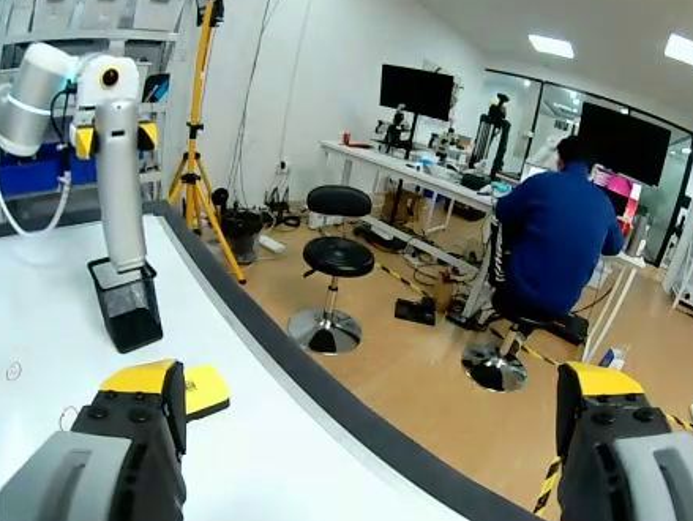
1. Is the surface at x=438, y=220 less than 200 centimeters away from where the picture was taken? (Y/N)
N
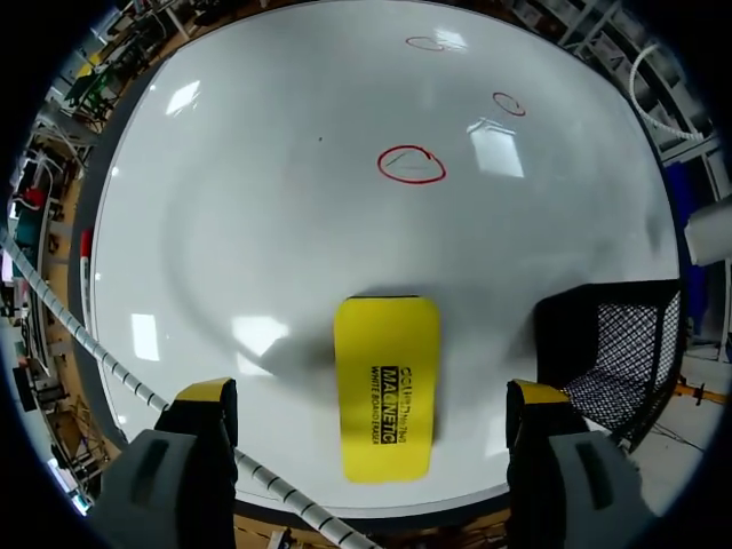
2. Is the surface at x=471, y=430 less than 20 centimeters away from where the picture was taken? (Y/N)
Y
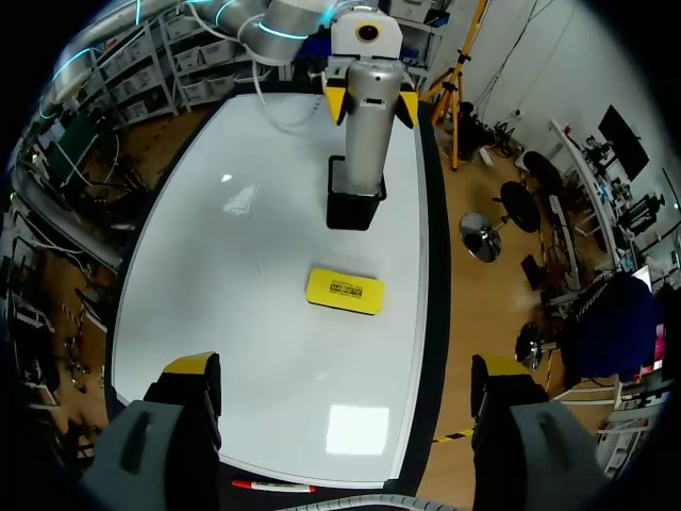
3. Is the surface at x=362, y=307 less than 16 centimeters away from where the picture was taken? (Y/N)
N
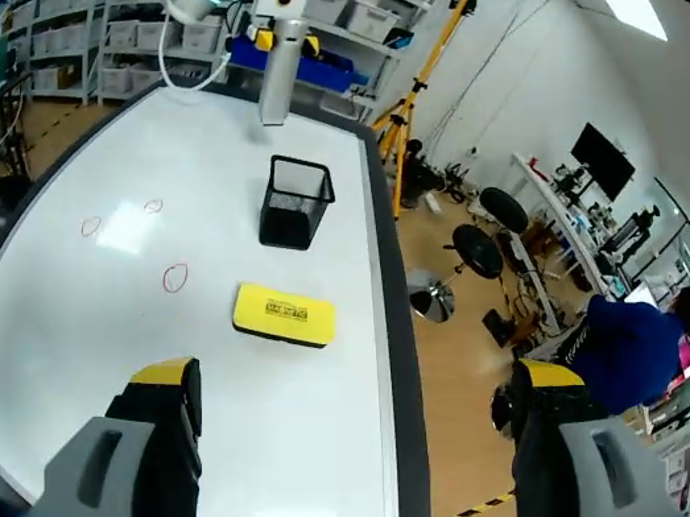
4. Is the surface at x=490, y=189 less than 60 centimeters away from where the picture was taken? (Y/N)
N
